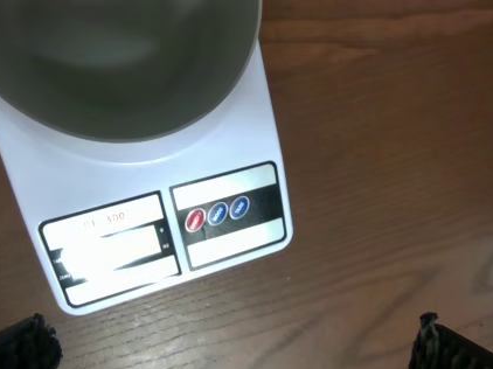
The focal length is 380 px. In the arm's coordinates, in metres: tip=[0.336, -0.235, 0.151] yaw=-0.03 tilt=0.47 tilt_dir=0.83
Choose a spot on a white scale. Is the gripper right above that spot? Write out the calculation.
White scale: at (153, 211)
Spot straight below the gripper: (161, 243)
Offset right in the image ≈ -0.005 m
Offset up in the image ≈ 0.020 m
Image right, in the arm's axes = (cos(yaw), sin(yaw)) = (cos(-0.03), sin(-0.03)) = (1.000, -0.030)
Image up, in the arm's axes = (-sin(yaw), cos(yaw)) = (0.030, 1.000)
Move = offset right · image right + offset up · image up = -0.005 · (1.000, -0.030) + 0.020 · (0.030, 1.000) = (-0.004, 0.020) m
Goal = tip + move = (0.336, -0.235) + (-0.004, 0.020) = (0.332, -0.215) m
Distance to move = √((-0.004)² + 0.020²) = 0.02040 m
Lined up (within 0.02 m)? 0.02040 ≥ 0.02, so no
